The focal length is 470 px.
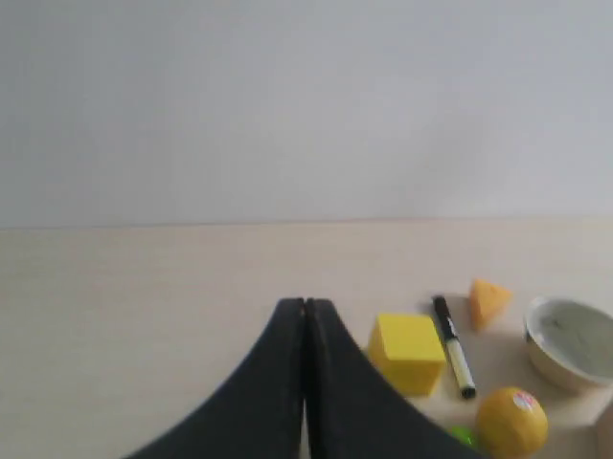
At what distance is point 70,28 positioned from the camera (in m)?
0.514

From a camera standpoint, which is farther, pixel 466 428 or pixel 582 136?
pixel 582 136

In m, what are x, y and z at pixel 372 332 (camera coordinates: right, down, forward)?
(0.075, 0.138, 0.524)

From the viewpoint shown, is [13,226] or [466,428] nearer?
[466,428]

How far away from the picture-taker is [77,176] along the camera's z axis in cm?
61.1

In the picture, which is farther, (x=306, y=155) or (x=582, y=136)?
(x=582, y=136)

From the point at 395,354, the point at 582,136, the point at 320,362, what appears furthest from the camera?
the point at 582,136

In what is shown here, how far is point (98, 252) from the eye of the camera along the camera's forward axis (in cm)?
63.0

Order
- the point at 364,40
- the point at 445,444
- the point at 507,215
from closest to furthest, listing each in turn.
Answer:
the point at 445,444
the point at 364,40
the point at 507,215

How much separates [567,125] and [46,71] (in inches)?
27.65

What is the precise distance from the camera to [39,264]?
59.8 cm

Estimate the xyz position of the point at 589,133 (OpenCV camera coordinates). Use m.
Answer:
(0.431, -0.113, 0.721)

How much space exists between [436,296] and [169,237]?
0.378 m

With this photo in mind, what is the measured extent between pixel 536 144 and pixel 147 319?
603 mm

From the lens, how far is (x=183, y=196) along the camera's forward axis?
655mm

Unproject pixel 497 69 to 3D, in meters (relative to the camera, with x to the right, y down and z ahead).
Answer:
(0.258, -0.186, 0.636)

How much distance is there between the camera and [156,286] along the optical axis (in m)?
0.589

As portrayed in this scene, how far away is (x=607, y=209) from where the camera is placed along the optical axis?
0.828 m

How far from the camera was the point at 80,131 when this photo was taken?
0.579 m

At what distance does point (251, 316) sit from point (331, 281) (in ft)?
0.412

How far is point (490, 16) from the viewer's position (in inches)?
23.38

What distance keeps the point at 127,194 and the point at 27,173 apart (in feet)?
0.393

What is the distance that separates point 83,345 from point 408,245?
18.06 inches
